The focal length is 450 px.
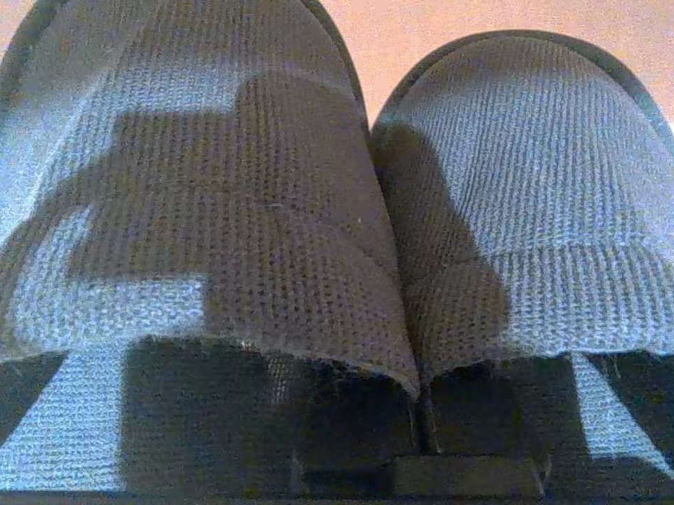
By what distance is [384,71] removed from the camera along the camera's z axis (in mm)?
330

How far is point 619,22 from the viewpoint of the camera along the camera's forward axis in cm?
35.3

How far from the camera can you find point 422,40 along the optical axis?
0.335 metres

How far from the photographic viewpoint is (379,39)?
331 millimetres

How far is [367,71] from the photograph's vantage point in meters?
0.328
